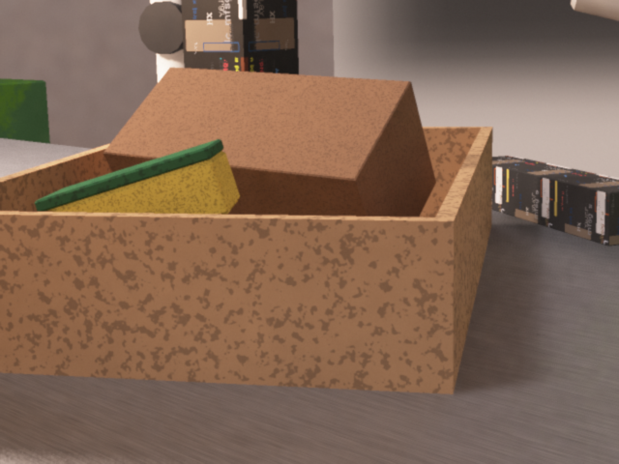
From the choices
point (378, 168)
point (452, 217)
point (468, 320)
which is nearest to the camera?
point (452, 217)

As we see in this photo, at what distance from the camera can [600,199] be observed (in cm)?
74.5

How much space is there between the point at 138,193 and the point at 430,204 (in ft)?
1.168

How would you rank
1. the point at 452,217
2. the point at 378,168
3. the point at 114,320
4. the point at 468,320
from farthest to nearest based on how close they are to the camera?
the point at 378,168
the point at 468,320
the point at 114,320
the point at 452,217

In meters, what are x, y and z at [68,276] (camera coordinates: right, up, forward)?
(-0.109, -0.020, 0.488)

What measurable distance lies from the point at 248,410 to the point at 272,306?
4.8 cm

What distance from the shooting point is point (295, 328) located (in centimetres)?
47.1

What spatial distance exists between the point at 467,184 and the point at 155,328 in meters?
0.173

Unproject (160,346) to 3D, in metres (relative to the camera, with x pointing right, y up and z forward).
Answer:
(-0.067, -0.051, 0.486)

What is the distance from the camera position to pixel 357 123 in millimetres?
627

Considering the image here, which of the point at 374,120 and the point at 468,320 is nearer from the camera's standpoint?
the point at 468,320

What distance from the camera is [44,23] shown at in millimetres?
4328

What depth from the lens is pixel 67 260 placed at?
1.596 ft

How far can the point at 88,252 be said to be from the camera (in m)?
0.484

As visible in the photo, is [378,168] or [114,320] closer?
[114,320]

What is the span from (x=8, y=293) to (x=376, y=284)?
0.170 m

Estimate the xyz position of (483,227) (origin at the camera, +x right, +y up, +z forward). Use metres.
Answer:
(0.111, 0.003, 0.694)

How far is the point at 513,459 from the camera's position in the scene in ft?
1.290

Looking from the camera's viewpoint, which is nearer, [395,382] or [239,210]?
[395,382]

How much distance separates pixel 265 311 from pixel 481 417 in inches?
4.07

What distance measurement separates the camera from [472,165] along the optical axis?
608 millimetres

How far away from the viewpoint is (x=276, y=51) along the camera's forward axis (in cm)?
92.2
